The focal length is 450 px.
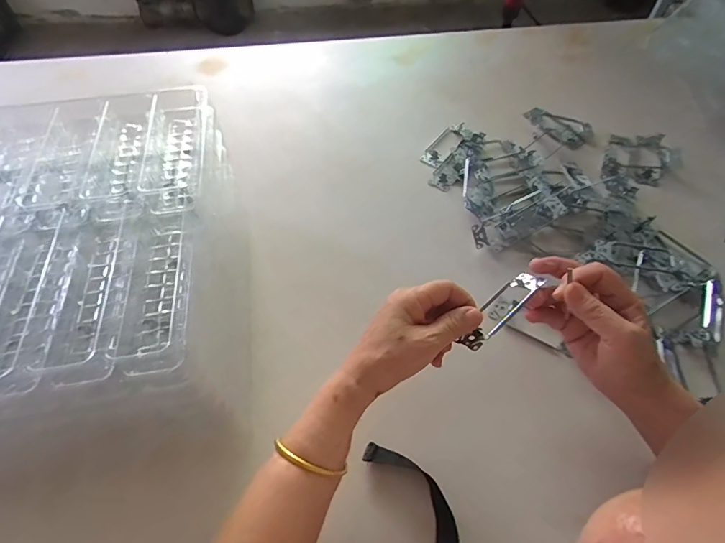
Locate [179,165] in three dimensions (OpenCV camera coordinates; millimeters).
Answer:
(-190, -110, 469)

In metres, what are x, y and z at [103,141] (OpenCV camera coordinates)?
(-0.286, -0.144, 0.498)

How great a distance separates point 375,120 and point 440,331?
0.482 meters

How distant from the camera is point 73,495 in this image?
463mm

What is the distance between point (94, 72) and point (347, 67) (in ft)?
1.502

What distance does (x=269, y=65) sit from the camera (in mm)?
878

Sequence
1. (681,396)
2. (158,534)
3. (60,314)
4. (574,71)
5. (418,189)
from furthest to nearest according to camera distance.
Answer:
(574,71) > (418,189) > (158,534) > (681,396) > (60,314)

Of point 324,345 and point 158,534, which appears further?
point 324,345

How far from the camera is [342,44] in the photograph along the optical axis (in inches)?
36.05

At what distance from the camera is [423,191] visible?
67.8 centimetres

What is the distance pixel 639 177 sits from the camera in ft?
2.200

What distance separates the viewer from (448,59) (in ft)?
2.773

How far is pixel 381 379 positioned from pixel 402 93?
1.839 ft

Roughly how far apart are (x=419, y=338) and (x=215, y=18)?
7.434 ft

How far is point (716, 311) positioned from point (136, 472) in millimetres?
682

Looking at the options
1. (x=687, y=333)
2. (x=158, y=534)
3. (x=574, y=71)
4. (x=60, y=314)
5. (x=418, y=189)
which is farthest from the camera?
(x=574, y=71)

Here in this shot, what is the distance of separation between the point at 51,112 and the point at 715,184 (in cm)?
86.5

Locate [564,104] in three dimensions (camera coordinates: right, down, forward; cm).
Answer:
(46.2, -38.3, 103.2)

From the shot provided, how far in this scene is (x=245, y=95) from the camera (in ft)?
2.724

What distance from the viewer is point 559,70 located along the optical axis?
0.967m

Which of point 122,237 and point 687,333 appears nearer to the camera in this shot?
point 122,237

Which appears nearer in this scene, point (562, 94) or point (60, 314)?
point (60, 314)

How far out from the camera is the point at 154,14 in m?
2.188
